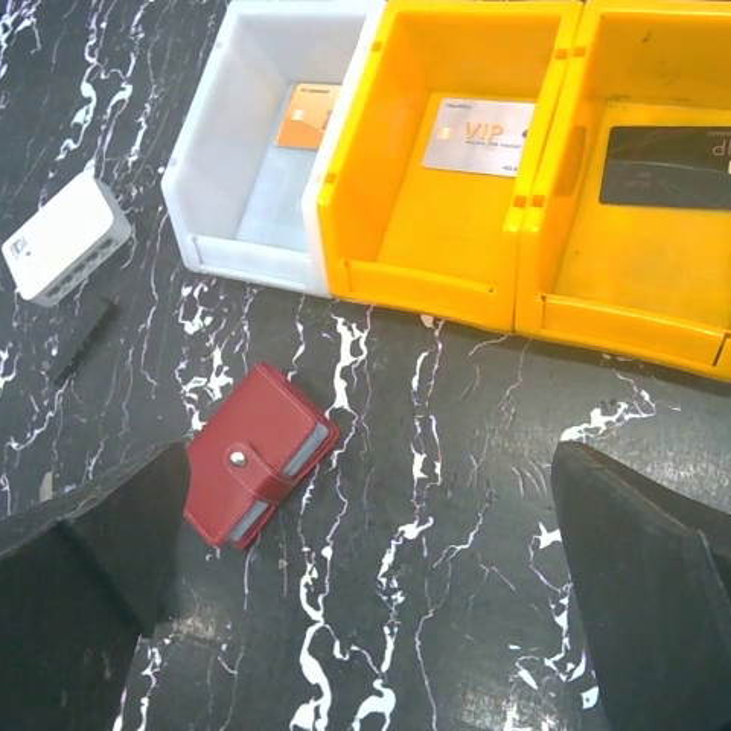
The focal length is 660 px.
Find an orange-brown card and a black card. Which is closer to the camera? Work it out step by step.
Orange-brown card: at (306, 118), depth ≈ 49.8 cm
Black card: at (673, 166), depth ≈ 39.3 cm
Comparison: 39.3 < 49.8
Closer: black card
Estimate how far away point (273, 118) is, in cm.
50.6
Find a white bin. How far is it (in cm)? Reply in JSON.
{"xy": [239, 183], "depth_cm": 48.6}
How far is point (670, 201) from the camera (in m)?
0.389
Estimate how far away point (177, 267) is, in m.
0.513
